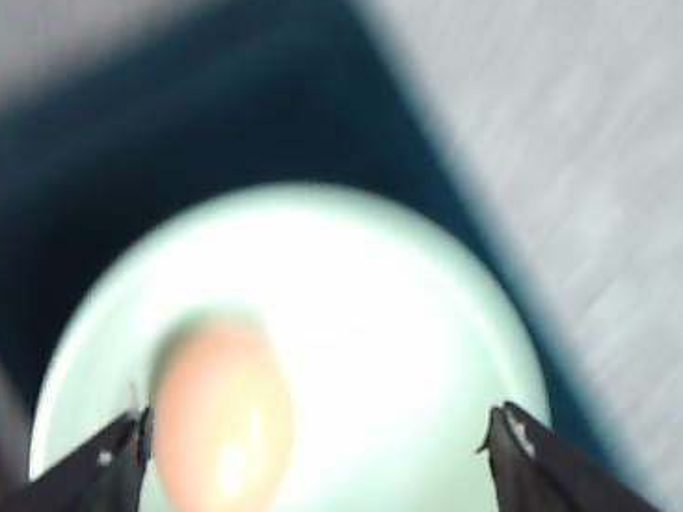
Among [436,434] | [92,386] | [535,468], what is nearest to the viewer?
[535,468]

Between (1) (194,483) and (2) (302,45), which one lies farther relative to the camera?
(2) (302,45)

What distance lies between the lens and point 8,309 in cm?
27.4

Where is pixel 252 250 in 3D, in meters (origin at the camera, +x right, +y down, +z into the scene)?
(-0.026, -0.002, 0.246)

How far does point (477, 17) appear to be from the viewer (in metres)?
0.31

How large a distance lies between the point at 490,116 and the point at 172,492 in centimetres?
16.8

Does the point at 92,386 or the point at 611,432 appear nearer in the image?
the point at 92,386

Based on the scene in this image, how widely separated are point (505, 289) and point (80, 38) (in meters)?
0.17

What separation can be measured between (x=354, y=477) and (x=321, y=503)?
0.01m

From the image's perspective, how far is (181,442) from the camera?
248 mm

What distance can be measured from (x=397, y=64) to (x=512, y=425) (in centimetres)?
19.9

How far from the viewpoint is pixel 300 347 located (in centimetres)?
27.5

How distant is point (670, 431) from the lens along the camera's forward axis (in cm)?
30.7

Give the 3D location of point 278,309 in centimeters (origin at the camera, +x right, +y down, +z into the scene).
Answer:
(-2.0, 1.7, 26.8)

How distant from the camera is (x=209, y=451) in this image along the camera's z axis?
0.807 feet

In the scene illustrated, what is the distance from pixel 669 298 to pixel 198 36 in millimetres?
192

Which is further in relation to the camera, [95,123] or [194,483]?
[95,123]

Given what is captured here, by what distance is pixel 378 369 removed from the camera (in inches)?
10.87

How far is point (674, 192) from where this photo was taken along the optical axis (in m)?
0.31

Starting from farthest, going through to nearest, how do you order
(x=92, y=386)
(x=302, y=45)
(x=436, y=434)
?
(x=302, y=45), (x=436, y=434), (x=92, y=386)

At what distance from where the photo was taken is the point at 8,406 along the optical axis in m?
0.28

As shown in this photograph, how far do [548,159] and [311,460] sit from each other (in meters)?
0.14

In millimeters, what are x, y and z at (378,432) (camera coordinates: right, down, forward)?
(12, 58, 280)
